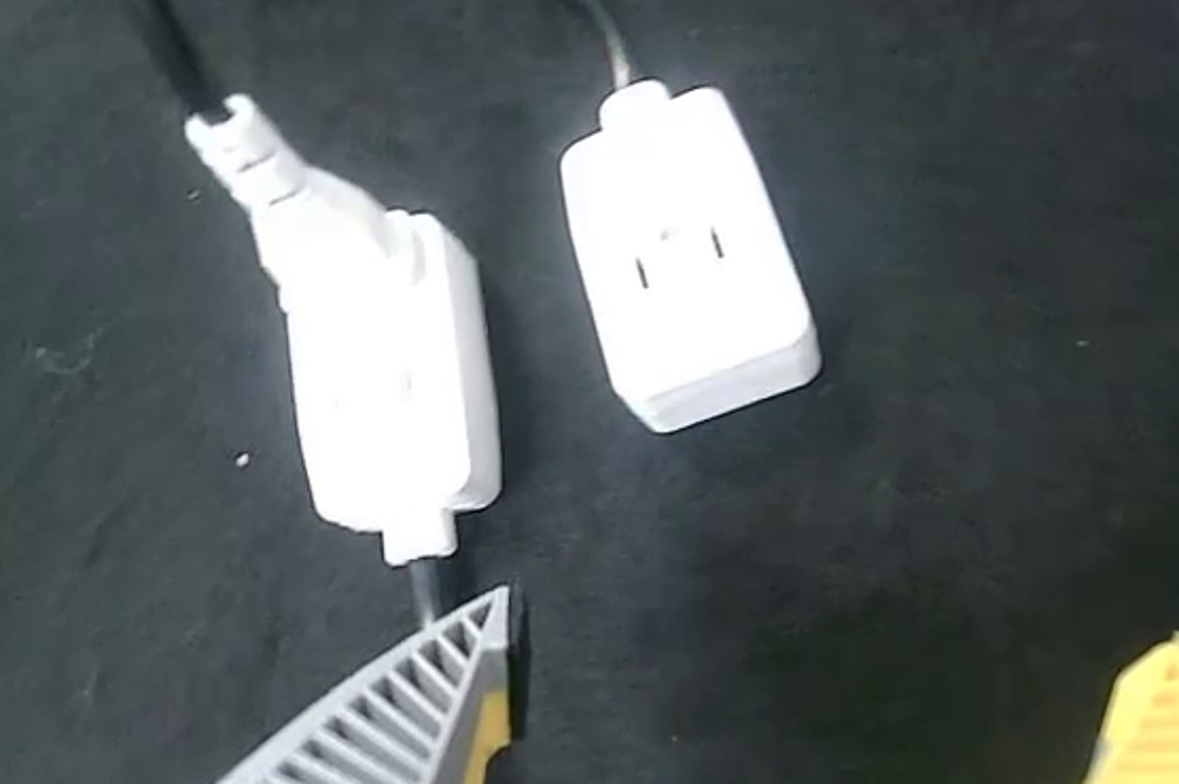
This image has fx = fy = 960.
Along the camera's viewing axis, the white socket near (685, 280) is 15 centimeters out.
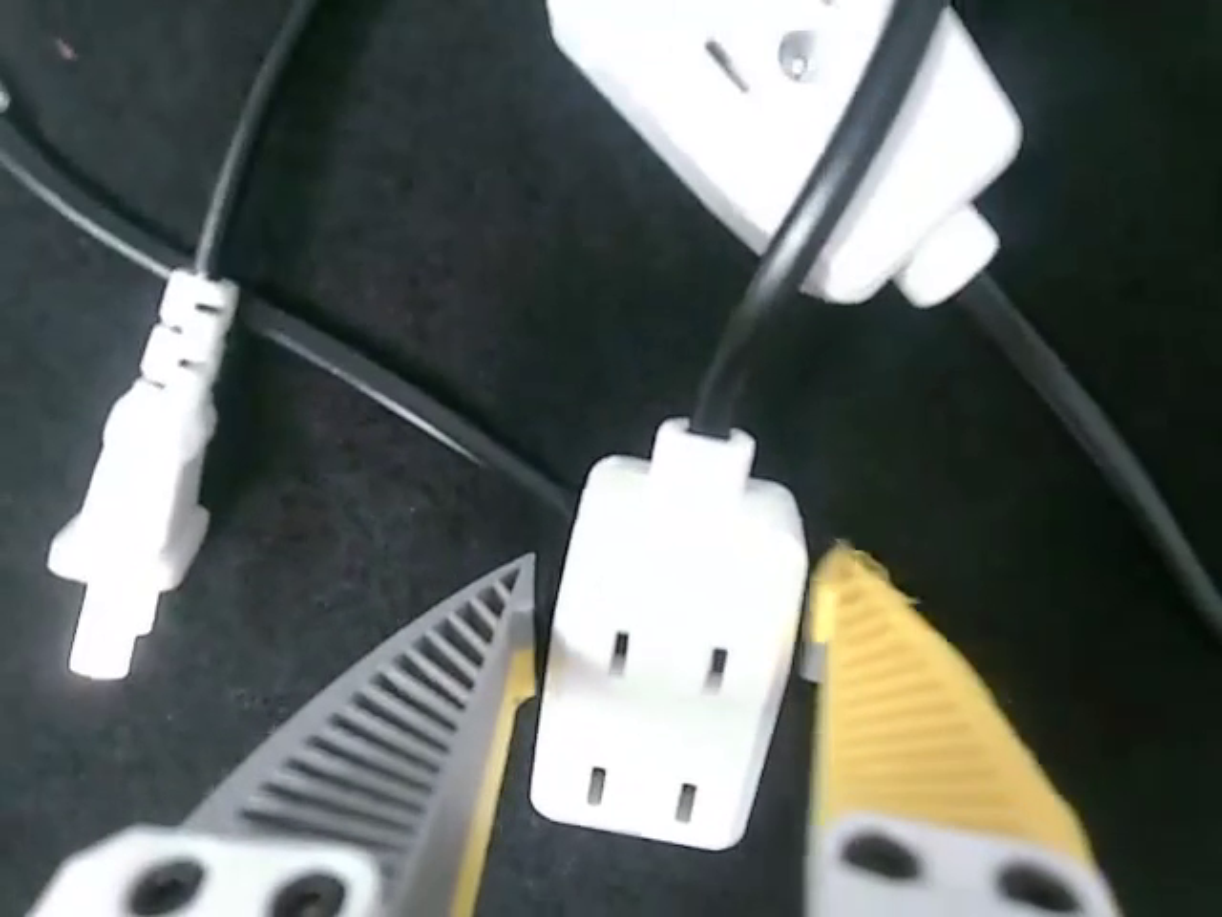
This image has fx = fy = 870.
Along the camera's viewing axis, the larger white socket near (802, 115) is 9 centimeters out.
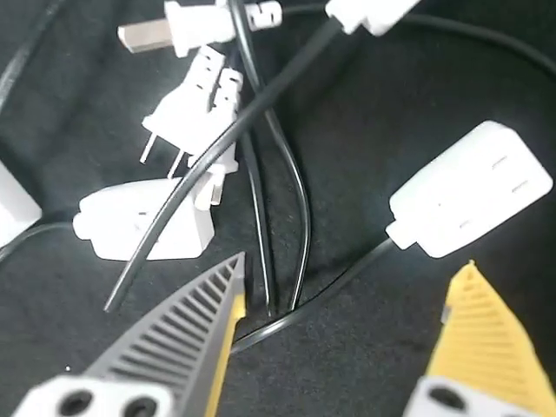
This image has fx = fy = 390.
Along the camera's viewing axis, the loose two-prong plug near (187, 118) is 15 centimeters out.
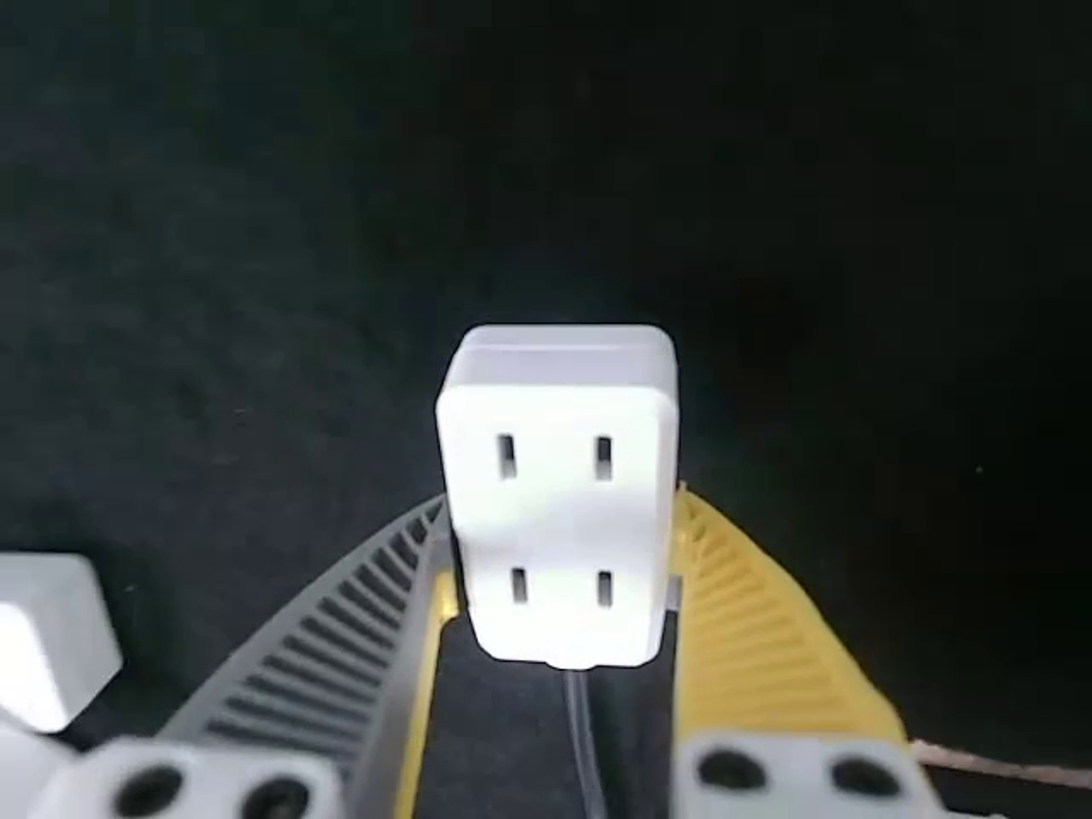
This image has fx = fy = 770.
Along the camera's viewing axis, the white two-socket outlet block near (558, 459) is 11 centimeters out.
